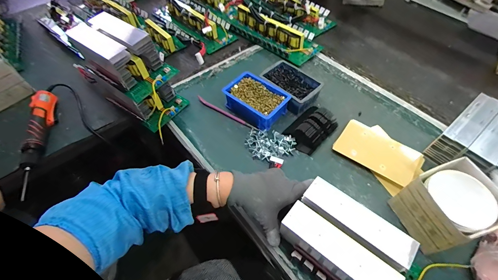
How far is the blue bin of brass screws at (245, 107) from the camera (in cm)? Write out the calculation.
Edges: (227, 84), (280, 116)
Real size parallel to the image plane ≈ 15.3 cm
Apparent size = √((280 - 227)² + (116 - 84)²) = 62 px
Focal length ≈ 240 px
Distance = focal length × real size / apparent size = 240 × 15.3 / 62 = 59.2 cm
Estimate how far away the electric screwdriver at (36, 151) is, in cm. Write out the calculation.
Edges: (45, 90), (23, 201)
Real size parallel to the image plane ≈ 26.4 cm
Apparent size = √((45 - 23)² + (201 - 90)²) = 113 px
Distance = focal length × real size / apparent size = 240 × 26.4 / 113 = 56.1 cm
